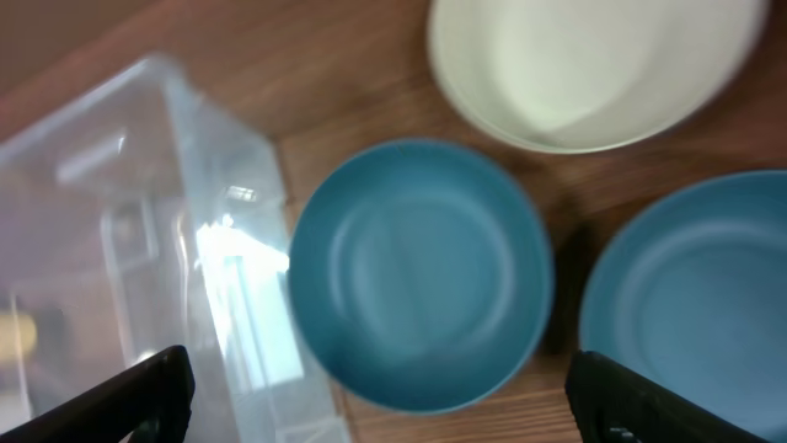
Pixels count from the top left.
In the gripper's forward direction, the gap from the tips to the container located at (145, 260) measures thirty-one centimetres.
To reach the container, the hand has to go left.
